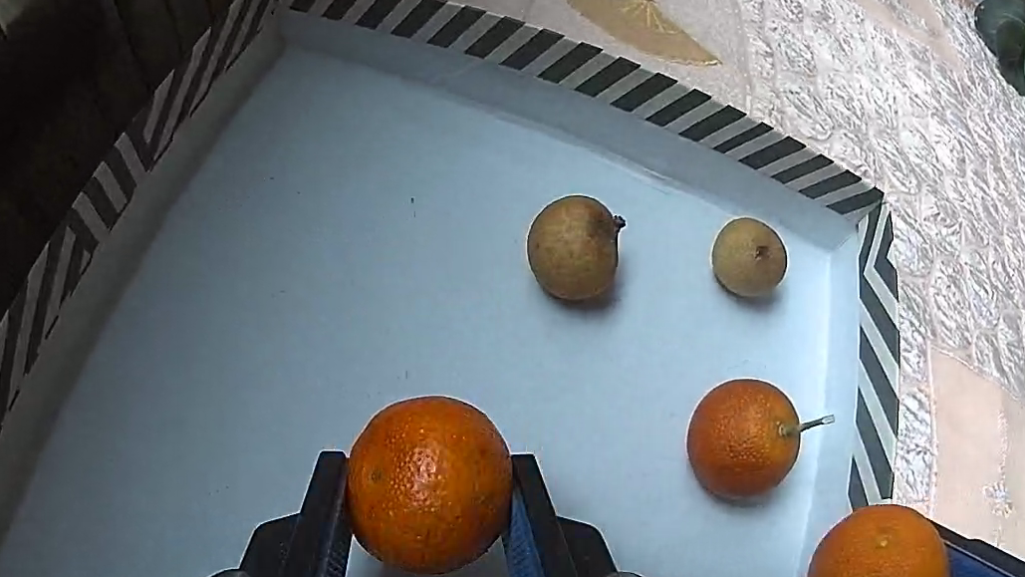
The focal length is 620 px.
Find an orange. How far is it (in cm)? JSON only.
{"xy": [428, 466], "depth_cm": 10.2}
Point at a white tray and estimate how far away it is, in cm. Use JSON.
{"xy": [334, 264], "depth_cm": 17.3}
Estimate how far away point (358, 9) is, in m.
0.18
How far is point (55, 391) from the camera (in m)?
0.15
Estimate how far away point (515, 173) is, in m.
0.19
